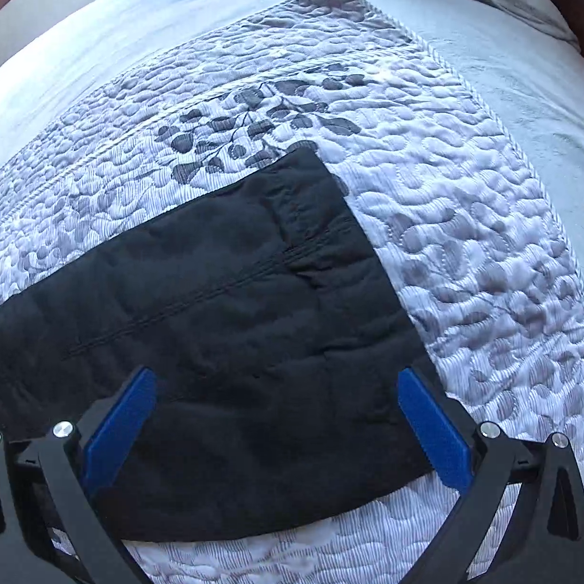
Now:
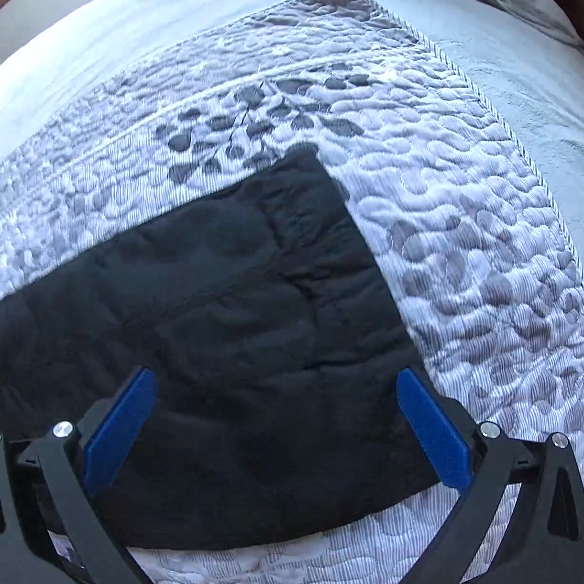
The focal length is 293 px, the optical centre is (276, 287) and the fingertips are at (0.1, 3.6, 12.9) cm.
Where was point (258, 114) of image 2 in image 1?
[259, 114]
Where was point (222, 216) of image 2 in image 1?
[226, 213]
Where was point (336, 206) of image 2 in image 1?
[336, 201]
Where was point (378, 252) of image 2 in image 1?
[377, 244]
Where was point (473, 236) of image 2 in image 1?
[468, 227]
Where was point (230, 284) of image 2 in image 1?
[237, 277]
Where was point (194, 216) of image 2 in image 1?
[199, 214]
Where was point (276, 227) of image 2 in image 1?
[279, 222]
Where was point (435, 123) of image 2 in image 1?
[429, 120]
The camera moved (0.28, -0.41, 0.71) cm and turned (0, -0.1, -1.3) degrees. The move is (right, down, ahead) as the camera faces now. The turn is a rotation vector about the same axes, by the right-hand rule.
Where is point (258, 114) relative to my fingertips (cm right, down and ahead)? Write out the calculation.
Same point in image 1: (259, 114)
Lens distortion: too large to triangulate
Estimated depth ≈ 19.6 cm
Right of the camera ≈ -1.4 cm
Down from the camera ≈ -13.3 cm
From the fingertips = (right, down, depth) - fingertips = (-1.4, -13.3, 19.6) - (0.1, 3.6, 12.9) = (-1.5, -16.9, 6.7) cm
Would closing now pinch that exact spot? no
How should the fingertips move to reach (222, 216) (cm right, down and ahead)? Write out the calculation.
Same point in image 1: (226, 213)
Lens distortion: small
With the camera's turn undone = (226, 213) rotated by (0, 0.1, 1.3) degrees = (228, 212)
Shift in x = 228 - 222 = 6 px, too small to triangulate
Estimated depth ≈ 15.7 cm
Right of the camera = (x - centre x) * depth / focal length = (222 - 276) * 15.7 / 293 = -2.9 cm
Down from the camera = (y - centre y) * depth / focal length = (216 - 287) * 15.7 / 293 = -3.8 cm
From the fingertips = (right, down, depth) - fingertips = (-2.9, -3.8, 15.7) - (0.1, 3.6, 12.9) = (-3.0, -7.4, 2.8) cm
Would closing now pinch that exact spot? no
